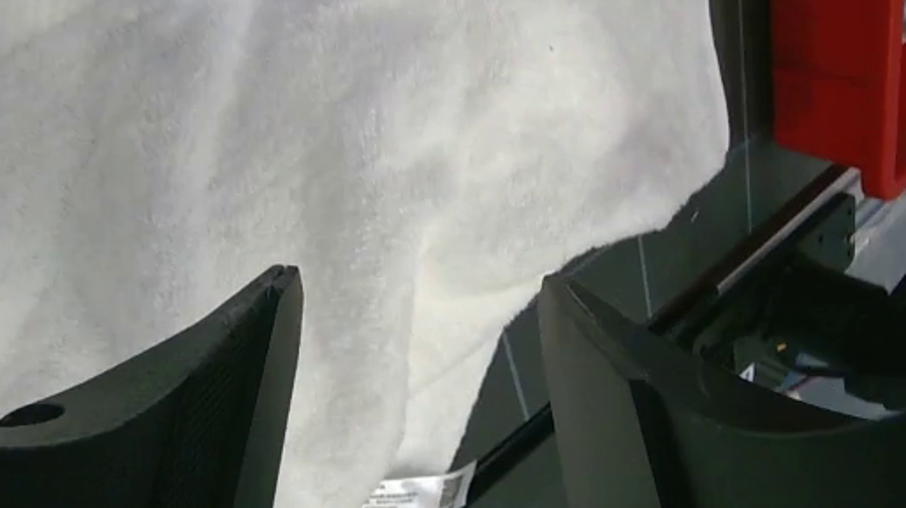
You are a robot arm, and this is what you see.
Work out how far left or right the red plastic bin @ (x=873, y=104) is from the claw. Right by 24.2 centimetres
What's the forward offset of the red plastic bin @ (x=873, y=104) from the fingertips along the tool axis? 19.2 centimetres
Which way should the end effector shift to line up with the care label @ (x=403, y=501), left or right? Left
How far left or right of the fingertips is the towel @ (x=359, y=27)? Left by 2.0 centimetres
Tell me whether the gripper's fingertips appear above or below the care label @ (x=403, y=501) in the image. Above
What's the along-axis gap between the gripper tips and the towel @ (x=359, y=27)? 10.2 centimetres
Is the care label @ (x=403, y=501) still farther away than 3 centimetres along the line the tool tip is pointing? No
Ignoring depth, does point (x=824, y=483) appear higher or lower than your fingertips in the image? Lower
